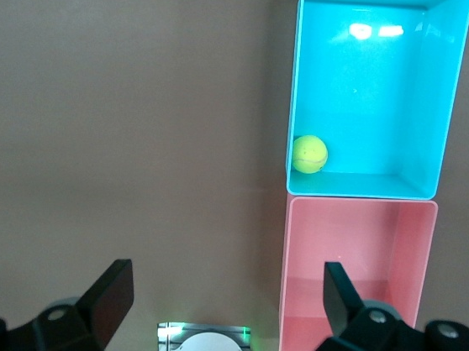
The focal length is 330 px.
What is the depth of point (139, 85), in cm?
56.9
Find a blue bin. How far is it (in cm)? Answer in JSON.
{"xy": [380, 42], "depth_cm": 55.9}
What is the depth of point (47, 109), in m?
0.576
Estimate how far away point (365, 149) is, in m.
0.601
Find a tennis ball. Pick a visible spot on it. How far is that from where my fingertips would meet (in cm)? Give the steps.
Where the fingertips would meet: at (231, 269), depth ≈ 16.4 cm
Tennis ball: at (309, 154), depth ≈ 53.9 cm
Ahead = object depth − fingertip depth = 53.9 − 16.4 = 37.5 cm
Right of the fingertips ≈ 10.5 cm
Down from the fingertips ≈ -5.4 cm
Total distance = √(ahead² + right² + down²) = √(37.5² + 10.5² + (-5.4)²) = 39.3 cm
